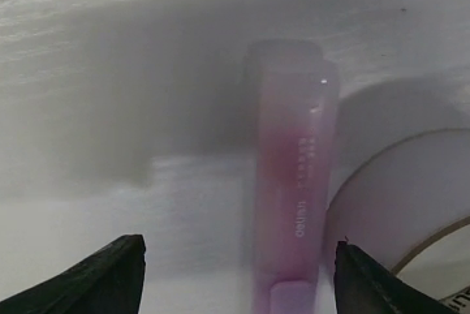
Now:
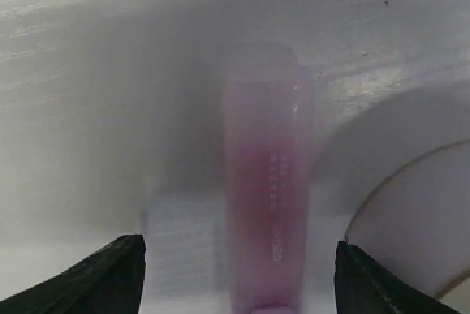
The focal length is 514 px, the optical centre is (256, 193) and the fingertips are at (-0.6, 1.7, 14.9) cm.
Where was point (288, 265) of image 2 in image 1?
[309, 240]
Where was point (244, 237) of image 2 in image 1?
[270, 215]
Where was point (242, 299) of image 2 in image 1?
[265, 272]
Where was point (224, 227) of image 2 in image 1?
[251, 204]
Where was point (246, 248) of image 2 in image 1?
[272, 224]
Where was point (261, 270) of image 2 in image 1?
[284, 245]
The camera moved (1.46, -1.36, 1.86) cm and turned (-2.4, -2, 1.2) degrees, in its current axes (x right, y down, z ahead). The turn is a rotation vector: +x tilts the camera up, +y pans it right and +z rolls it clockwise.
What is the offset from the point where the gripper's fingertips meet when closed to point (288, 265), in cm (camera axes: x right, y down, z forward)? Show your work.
In image 1: (309, 240)
Lens distortion: small
With the camera's turn undone = (309, 240) rotated by (2.4, 2, -1.2) degrees = (328, 217)
Disparity in y = 217 - 265 = -48 px
Pixels from centre = 217 - 193 = 24 px
Depth = (focal length × move down - pixels from centre × move ahead) / disparity = (514 × (-1.36) - 24 × 1.86) / (-48) = (-699.04 - 44.64) / (-48) = -743.68 / (-48) = 15.5 cm
Right of the camera = (x - centre x) × depth / focal length = (288 - 256) × 15.5 / 514 = 1.0 cm
Down from the camera = (y - centre y) × depth / focal length = (265 - 193) × 15.5 / 514 = 2.2 cm
Offset = (right, down, depth) - fingertips = (1.0, 2.2, 15.5) - (-0.6, 1.7, 14.9) = (1.6, 0.5, 0.6) cm
Between the fingers? yes
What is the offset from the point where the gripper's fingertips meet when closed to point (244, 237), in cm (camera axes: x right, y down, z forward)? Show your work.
In image 1: (270, 215)
Lens distortion: small
With the camera's turn undone = (270, 215) rotated by (2.4, 2, -1.2) degrees = (288, 193)
Disparity in x = 288 - 244 = 44 px
Pixels from centre = 288 - 256 = 32 px
Depth = (focal length × move right - pixels from centre × move ahead) / disparity = (514 × 1.46 - 32 × 1.86) / 44 = (750.44 - 59.52) / 44 = 690.92 / 44 = 15.7 cm
Right of the camera = (x - centre x) × depth / focal length = (244 - 256) × 15.7 / 514 = -0.4 cm
Down from the camera = (y - centre y) × depth / focal length = (237 - 193) × 15.7 / 514 = 1.3 cm
Offset = (right, down, depth) - fingertips = (-0.4, 1.3, 15.7) - (-0.6, 1.7, 14.9) = (0.2, -0.4, 0.8) cm
Between the fingers? maybe
